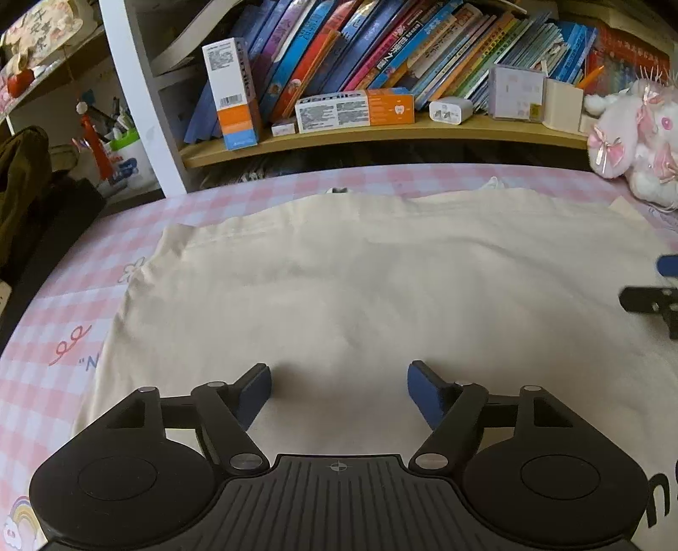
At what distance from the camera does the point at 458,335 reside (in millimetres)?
174

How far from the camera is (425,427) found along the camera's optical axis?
5.54 inches

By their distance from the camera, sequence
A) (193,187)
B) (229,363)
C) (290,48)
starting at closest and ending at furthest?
(229,363) → (290,48) → (193,187)

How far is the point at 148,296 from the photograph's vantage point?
22.1 cm

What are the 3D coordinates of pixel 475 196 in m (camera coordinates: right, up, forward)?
(0.118, 0.083, 0.250)

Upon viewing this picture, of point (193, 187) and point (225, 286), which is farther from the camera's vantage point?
point (193, 187)

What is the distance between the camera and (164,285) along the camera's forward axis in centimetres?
22.9

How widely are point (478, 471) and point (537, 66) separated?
19.63 inches

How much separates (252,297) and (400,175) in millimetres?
216

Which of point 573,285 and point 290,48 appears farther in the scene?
point 290,48

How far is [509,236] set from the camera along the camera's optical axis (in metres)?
0.217

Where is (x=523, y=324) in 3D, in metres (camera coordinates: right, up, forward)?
(0.114, -0.020, 0.172)

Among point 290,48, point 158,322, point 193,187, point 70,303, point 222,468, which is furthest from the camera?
point 193,187

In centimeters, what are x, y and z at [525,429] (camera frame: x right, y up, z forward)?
(4.8, -3.5, 6.5)

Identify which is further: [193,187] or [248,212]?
[193,187]

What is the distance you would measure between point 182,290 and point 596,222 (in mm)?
381

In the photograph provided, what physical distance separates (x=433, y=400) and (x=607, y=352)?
0.460 feet

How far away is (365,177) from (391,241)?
134 mm

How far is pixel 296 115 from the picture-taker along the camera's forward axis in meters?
0.369

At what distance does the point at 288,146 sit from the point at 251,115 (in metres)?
0.062

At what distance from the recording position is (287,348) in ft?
0.590

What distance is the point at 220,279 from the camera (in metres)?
0.226

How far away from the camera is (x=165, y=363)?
0.577 ft
